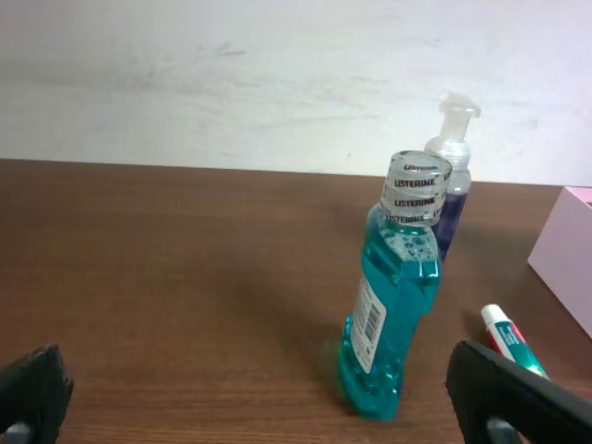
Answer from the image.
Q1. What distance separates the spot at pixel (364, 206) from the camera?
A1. 54.7 cm

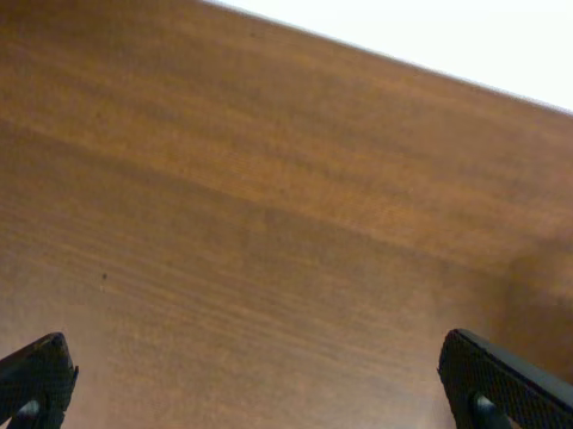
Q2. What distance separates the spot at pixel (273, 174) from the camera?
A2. 31.1 cm

